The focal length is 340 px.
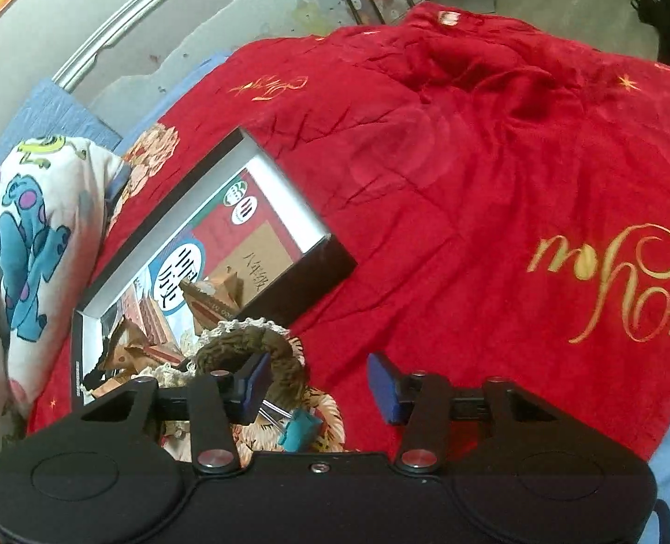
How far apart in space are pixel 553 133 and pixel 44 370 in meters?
0.706

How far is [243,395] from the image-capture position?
0.091 metres

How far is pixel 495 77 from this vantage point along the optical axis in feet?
0.692

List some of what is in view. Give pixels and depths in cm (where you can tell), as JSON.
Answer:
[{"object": "box", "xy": [326, 264], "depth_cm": 20.6}, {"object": "brown scrunchie", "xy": [246, 348]}, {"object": "teal binder clip", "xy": [297, 428], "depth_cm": 17.2}]

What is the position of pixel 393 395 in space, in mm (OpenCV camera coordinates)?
(16, 34, 92)

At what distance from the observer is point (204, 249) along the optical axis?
315 millimetres

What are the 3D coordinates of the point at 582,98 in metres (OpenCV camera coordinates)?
(0.181, -0.125, 0.180)

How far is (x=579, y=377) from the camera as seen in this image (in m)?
0.119

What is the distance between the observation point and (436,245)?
0.649ft

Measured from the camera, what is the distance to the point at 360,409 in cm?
17.3

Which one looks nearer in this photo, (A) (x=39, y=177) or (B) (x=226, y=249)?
(B) (x=226, y=249)

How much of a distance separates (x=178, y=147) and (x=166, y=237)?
9.38 inches

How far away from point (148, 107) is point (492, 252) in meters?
1.270

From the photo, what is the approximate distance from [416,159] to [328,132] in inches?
3.97

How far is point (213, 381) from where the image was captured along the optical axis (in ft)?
0.291

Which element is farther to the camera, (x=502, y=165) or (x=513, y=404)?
(x=502, y=165)

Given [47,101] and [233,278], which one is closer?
[233,278]

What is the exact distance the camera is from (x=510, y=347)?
5.68 inches
